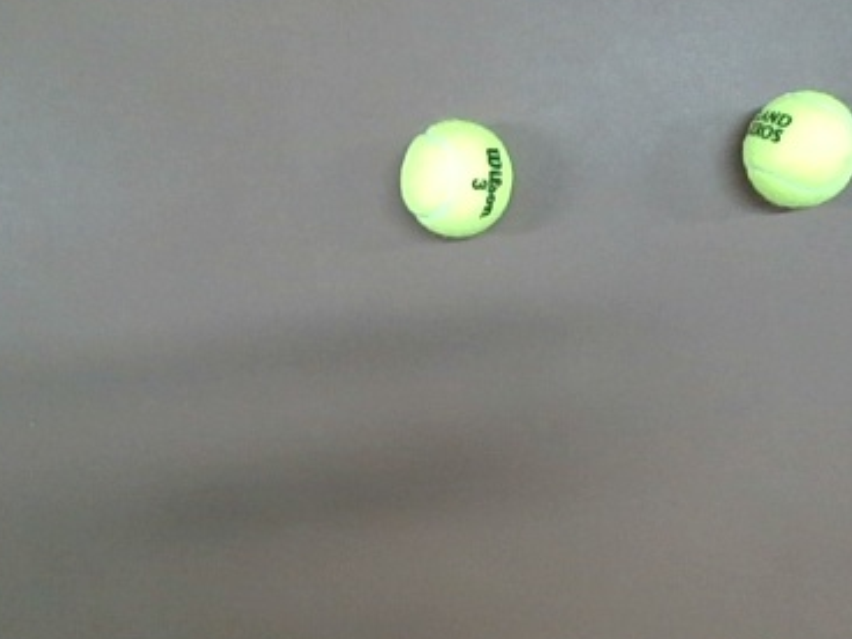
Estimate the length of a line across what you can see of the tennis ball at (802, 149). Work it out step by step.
Actual size ~ 6.6 cm
Edge pixels: (802, 91), (802, 207)
Apparent size = 207 - 91 = 116 px
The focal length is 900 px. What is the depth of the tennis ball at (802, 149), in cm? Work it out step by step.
Distance from the camera = focal length * actual size / apparent size = 900 * 6.6 / 116 = 51.2 cm
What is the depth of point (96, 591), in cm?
62.8
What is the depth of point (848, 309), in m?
0.580
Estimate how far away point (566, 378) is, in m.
0.593
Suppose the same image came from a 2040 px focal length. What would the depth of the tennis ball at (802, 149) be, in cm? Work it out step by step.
Distance from the camera = focal length * actual size / apparent size = 2040 * 6.6 / 116 = 116.1 cm
